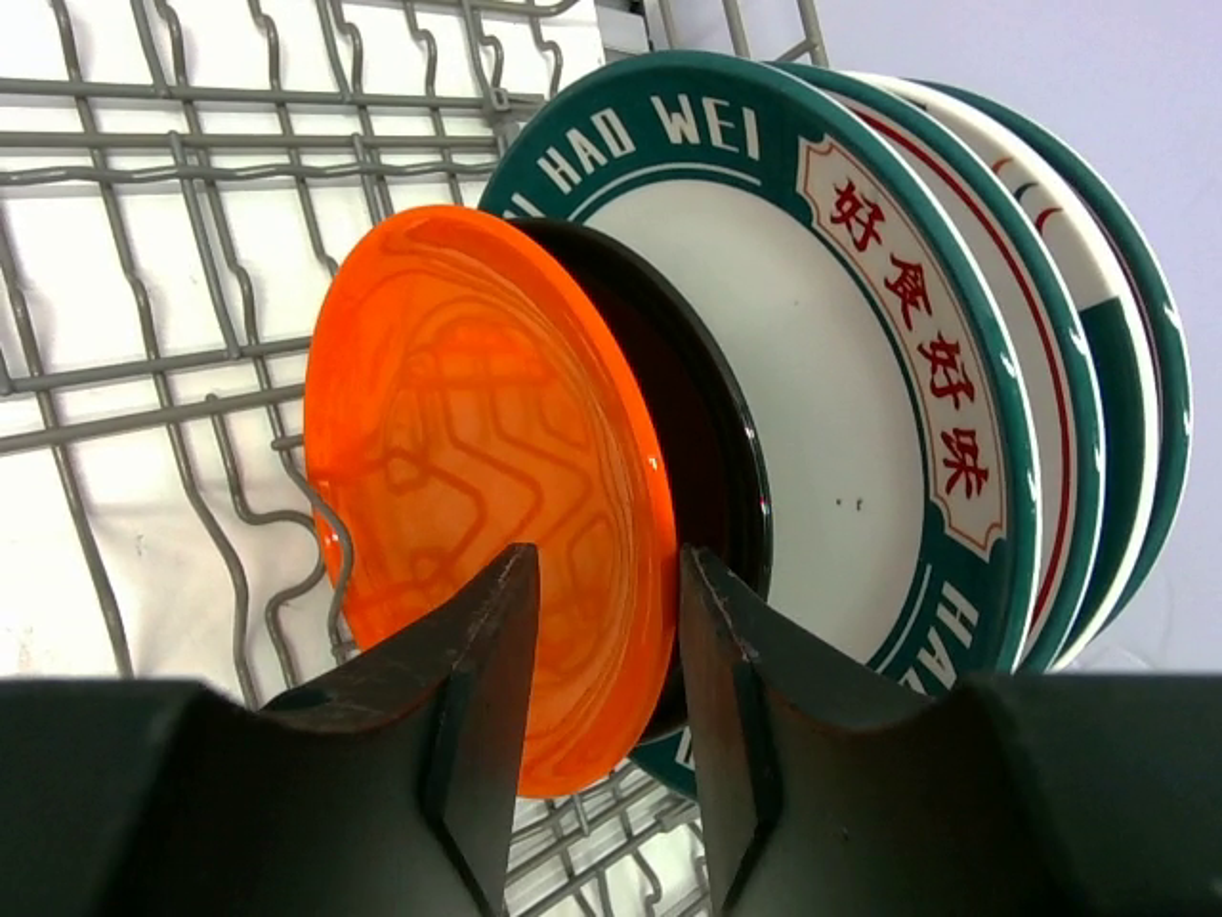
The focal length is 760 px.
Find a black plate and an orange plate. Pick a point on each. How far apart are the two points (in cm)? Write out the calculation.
Black plate: at (716, 459), depth ≈ 16.5 cm
Orange plate: at (478, 459), depth ≈ 20.4 cm
Difference across the image ≈ 5.9 cm
Depth difference = 20.4 − 16.5 = 3.9 cm
Distance = √(difference across the image² + depth difference²) = √(5.9² + 3.9²) = 7.1 cm
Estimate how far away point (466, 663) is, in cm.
8.6
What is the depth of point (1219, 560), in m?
0.249
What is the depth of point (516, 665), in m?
0.120
